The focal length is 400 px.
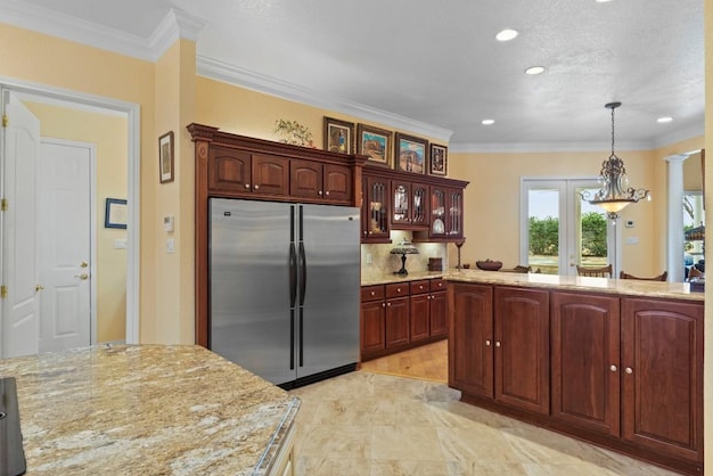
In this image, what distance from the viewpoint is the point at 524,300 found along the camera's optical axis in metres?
2.86

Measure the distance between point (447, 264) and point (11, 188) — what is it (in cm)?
495

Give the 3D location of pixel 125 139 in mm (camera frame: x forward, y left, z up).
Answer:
(4781, 2743, 1172)

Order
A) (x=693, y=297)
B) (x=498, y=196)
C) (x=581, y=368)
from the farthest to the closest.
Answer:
(x=498, y=196) > (x=581, y=368) > (x=693, y=297)

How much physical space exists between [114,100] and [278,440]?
9.89 feet

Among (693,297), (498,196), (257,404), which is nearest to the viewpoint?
(257,404)

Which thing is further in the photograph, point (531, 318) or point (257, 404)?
point (531, 318)

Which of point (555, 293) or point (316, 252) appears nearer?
point (555, 293)

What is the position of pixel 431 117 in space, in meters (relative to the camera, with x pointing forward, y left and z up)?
(5.12, -0.95, 1.53)

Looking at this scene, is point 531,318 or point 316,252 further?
point 316,252

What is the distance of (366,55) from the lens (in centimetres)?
332

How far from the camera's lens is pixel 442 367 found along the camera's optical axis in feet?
13.6

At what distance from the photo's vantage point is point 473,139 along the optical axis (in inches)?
245

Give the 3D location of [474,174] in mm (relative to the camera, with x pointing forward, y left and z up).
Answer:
(6560, -1930, 1033)

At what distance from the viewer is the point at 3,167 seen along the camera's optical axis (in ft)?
8.69

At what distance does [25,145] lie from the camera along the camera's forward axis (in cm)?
292

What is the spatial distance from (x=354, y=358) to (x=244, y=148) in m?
2.23

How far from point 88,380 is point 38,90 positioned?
2409 millimetres

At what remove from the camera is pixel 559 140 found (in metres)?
6.29

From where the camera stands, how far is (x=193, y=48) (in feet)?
9.48

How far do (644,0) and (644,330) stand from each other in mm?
2052

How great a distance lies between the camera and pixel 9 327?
2.70 metres

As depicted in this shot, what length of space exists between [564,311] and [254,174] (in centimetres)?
251
